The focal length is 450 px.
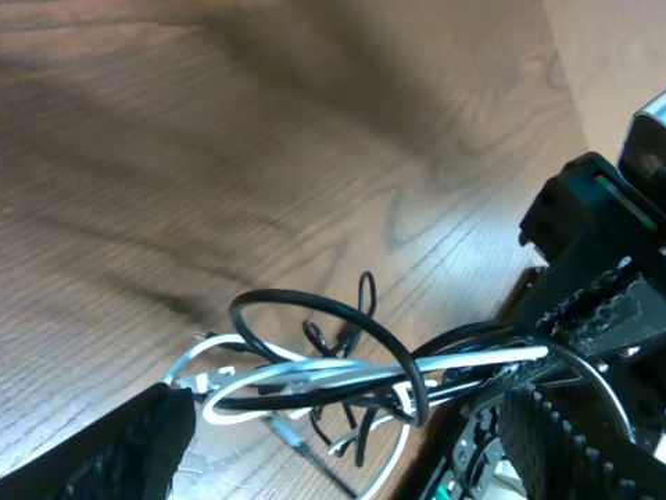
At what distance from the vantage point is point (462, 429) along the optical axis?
0.40 m

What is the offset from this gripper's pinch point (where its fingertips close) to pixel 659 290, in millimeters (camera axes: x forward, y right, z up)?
(54, 109, 20)

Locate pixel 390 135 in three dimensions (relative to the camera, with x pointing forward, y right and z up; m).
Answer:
(0.421, 0.055, 0.107)

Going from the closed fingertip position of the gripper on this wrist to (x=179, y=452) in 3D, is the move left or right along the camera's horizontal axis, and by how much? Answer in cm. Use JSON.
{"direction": "left", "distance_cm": 3.7}

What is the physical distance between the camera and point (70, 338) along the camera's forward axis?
0.23 m

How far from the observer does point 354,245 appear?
0.37 metres

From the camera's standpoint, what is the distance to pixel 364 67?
1.331ft

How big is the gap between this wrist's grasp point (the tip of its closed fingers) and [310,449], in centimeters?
25.3

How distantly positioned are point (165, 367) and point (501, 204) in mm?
439

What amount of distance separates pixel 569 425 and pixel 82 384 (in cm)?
23.6

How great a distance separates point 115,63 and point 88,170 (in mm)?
67

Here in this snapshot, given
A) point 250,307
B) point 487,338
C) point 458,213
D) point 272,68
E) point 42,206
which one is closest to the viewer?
point 487,338

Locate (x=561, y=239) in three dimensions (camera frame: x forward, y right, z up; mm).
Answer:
(183, 95, 4)

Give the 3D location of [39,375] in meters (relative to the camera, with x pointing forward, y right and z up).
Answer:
(0.223, -0.142, -0.061)

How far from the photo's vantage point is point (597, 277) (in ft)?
0.51

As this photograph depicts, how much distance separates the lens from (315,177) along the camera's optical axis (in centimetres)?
35.4

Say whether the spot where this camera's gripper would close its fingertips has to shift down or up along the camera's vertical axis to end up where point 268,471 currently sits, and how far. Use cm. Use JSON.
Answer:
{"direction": "down", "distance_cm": 11.3}

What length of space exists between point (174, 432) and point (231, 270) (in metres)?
0.20

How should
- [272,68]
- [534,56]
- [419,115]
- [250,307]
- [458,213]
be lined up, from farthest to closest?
[534,56] → [458,213] → [419,115] → [272,68] → [250,307]

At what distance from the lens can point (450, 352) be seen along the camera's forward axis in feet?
0.50

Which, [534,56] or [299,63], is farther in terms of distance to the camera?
[534,56]

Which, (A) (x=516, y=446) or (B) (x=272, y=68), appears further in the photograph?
(B) (x=272, y=68)

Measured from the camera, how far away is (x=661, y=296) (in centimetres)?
14.8

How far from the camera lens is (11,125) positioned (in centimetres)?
22.6

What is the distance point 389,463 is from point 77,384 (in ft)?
0.82

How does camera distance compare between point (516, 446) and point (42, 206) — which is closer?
point (516, 446)

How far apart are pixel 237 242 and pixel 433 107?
28.0 cm
